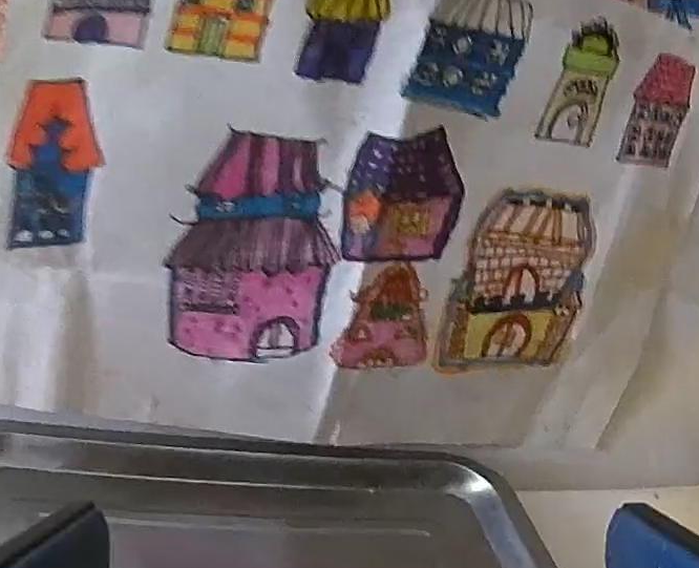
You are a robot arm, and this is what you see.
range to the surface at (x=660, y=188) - 40.8 centimeters
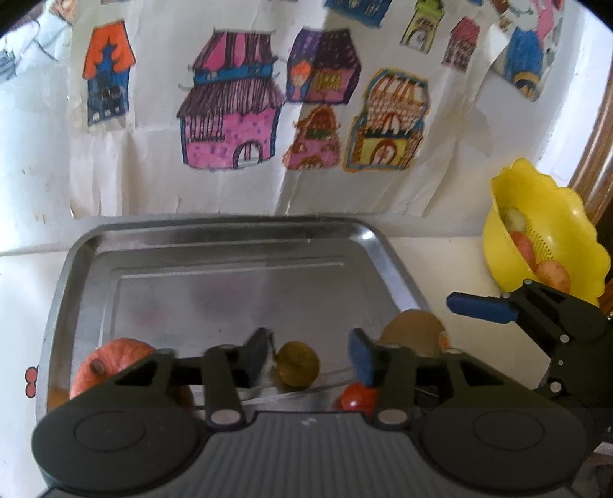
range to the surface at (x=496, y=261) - 28.8 centimeters
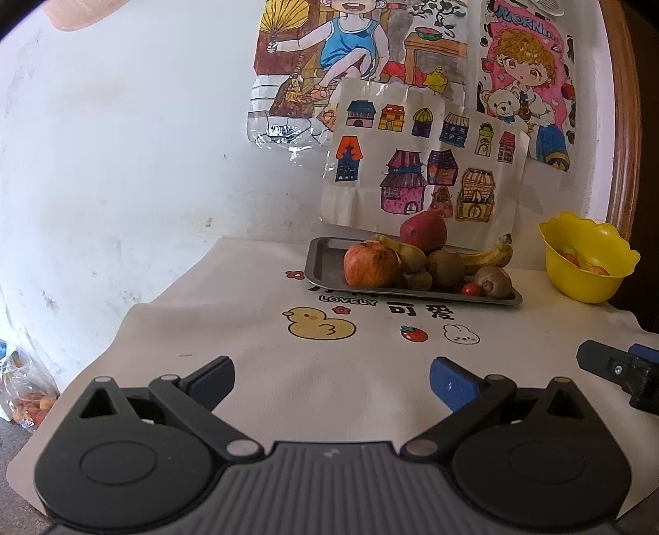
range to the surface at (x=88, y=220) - 49.6 centimeters
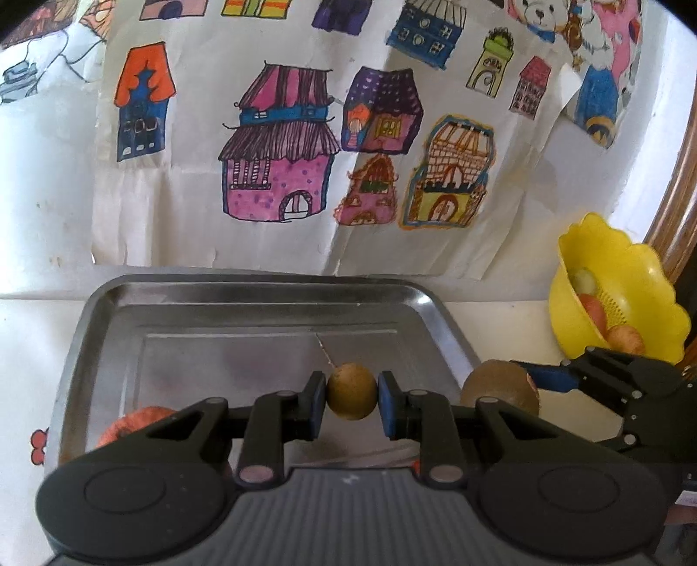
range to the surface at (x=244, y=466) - 6.1 centimeters
